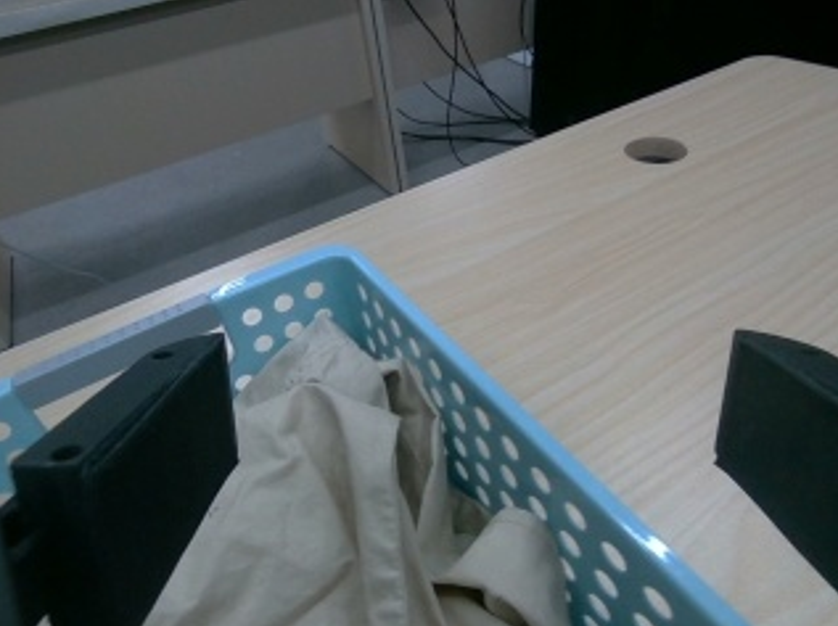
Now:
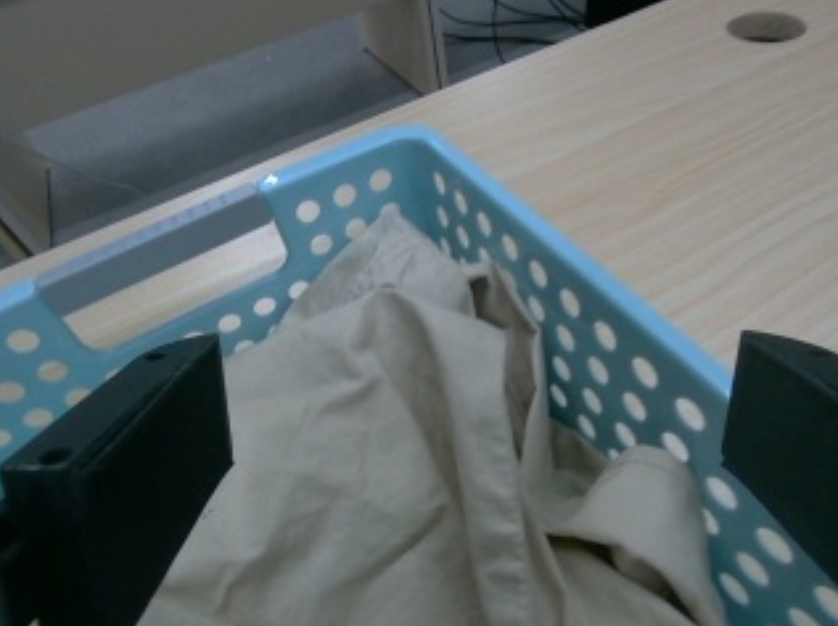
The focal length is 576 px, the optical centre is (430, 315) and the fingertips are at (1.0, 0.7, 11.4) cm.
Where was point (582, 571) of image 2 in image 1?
[461, 613]
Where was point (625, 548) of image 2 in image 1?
[488, 589]
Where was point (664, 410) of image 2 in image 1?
[526, 478]
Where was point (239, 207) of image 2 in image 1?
[192, 314]
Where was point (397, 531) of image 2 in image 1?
[311, 584]
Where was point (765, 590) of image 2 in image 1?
[609, 624]
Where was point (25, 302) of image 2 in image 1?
[1, 398]
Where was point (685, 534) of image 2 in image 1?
[537, 577]
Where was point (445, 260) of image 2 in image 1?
[364, 357]
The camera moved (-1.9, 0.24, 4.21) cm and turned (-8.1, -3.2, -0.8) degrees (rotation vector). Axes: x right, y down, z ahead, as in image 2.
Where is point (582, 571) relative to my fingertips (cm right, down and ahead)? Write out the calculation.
Match in image 1: (461, 613)
Lens distortion: small
With the camera's turn undone = (461, 613) rotated by (8.1, 3.2, 0.8) degrees = (487, 518)
Parallax in x = 487 − 582 = -95 px
Pixels from centre = 487 − 430 = 57 px
Depth = (focal length × move right − pixels from centre × move ahead) ÷ parallax = (576 × (-1.9) − 57 × 4.21) ÷ (-95) = (-1094.4 − 239.97) ÷ (-95) = -1334.37 ÷ (-95) = 14.0 cm
Right of the camera = (x − centre x) × depth ÷ focal length = (582 − 430) × 14.0 ÷ 576 = 3.7 cm
Down from the camera = (y − centre y) × depth ÷ focal length = (571 − 315) × 14.0 ÷ 576 = 6.2 cm
From the fingertips = (right, down, depth) − fingertips = (3.7, 6.2, 14.0) − (1.0, 0.7, 11.4) = (2.7, 5.5, 2.6) cm
If I closed now, would that point be between the fingertips? no
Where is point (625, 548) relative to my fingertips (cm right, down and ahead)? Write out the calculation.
Match in image 1: (488, 589)
Lens distortion: small
With the camera's turn undone = (488, 589) rotated by (8.1, 3.2, 0.8) degrees = (514, 497)
Parallax in x = 514 − 625 = -111 px
Pixels from centre = 514 − 430 = 84 px
Depth = (focal length × move right − pixels from centre × move ahead) ÷ parallax = (576 × (-1.9) − 84 × 4.21) ÷ (-111) = (-1094.4 − 353.64) ÷ (-111) = -1448.04 ÷ (-111) = 13.0 cm
Right of the camera = (x − centre x) × depth ÷ focal length = (625 − 430) × 13.0 ÷ 576 = 4.4 cm
Down from the camera = (y − centre y) × depth ÷ focal length = (548 − 315) × 13.0 ÷ 576 = 5.3 cm
From the fingertips = (right, down, depth) − fingertips = (4.4, 5.3, 13.0) − (1.0, 0.7, 11.4) = (3.4, 4.6, 1.6) cm
If I closed now, would that point be between the fingertips? no
